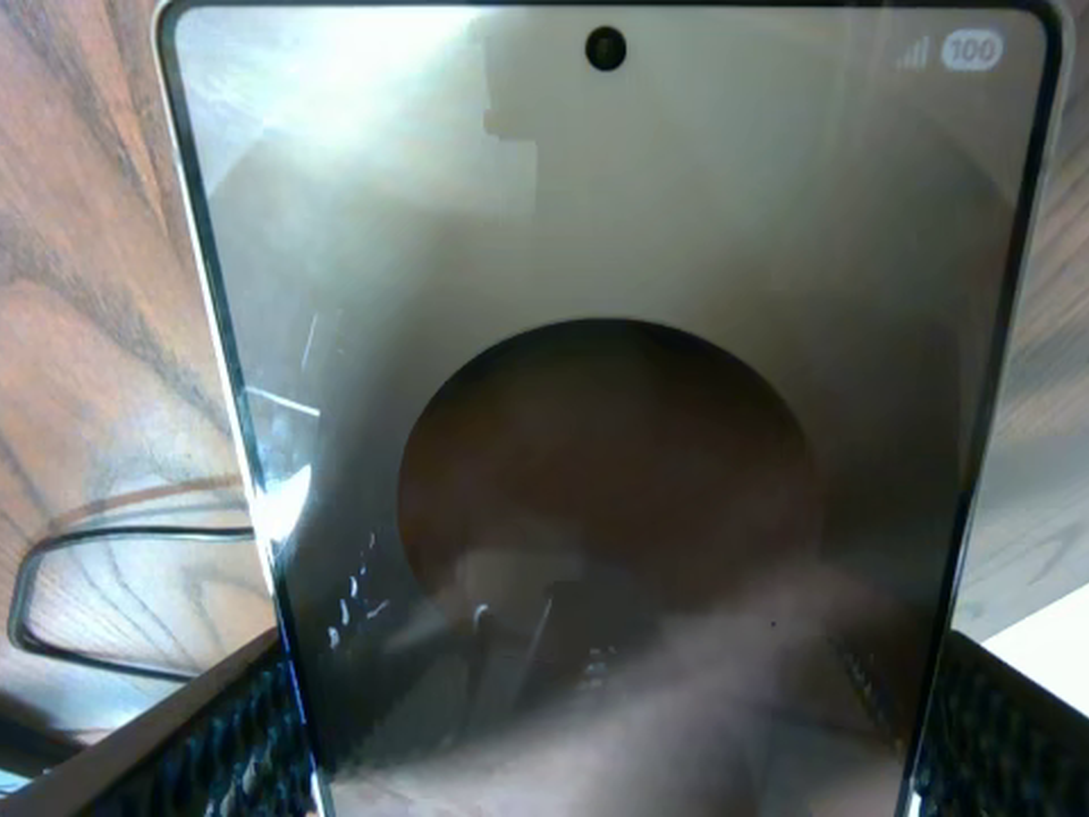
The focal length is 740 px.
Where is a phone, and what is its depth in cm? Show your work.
Position in the image: (609, 239)
Endpoints: (230, 407), (992, 407)
Size in the image = 992 − 230 = 762 px
True size ≈ 7.2 cm
Distance from the camera = focal length × true size / size in the image = 740 × 7.2 / 762 = 7.0 cm
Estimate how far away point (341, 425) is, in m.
0.070
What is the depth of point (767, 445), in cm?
7.1
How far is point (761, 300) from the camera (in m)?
0.066
